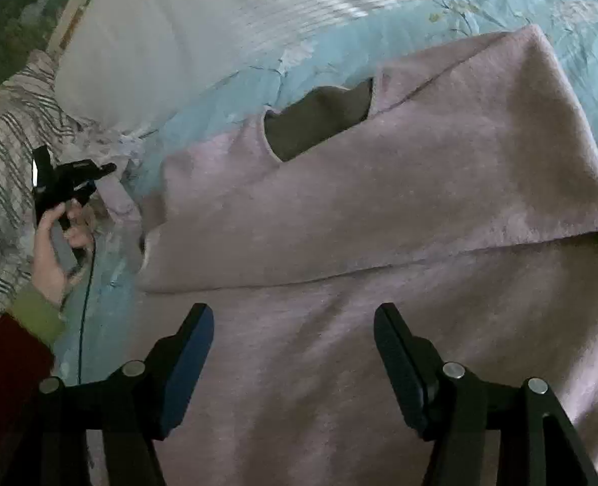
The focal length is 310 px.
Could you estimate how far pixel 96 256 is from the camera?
0.546 meters

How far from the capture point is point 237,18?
383 millimetres

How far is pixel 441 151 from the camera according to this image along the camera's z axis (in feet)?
0.654

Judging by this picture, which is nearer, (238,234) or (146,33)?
(238,234)

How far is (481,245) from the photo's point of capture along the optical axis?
14.7cm

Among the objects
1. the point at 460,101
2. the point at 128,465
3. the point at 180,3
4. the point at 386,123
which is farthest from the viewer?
the point at 180,3

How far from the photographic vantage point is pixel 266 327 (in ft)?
0.721

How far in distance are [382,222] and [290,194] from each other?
0.333ft

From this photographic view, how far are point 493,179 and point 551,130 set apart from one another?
58mm

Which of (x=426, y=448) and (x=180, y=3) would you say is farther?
(x=180, y=3)

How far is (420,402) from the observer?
70 mm

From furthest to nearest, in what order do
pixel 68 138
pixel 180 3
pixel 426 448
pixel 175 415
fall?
pixel 68 138, pixel 180 3, pixel 426 448, pixel 175 415

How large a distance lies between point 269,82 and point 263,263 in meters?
0.285

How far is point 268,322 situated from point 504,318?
6.23 inches

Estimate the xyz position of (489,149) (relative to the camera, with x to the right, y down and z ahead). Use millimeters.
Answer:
(127, -60, 171)

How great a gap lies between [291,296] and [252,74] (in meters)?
0.377

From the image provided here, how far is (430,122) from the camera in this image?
0.216 metres

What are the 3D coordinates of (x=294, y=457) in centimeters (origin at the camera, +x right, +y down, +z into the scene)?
(-0.2, 12.7, 15.2)

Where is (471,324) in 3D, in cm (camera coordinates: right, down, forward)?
(8.4, 4.1, 13.0)

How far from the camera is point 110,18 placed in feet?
1.282

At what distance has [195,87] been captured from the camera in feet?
1.685

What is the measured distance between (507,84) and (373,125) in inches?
4.99
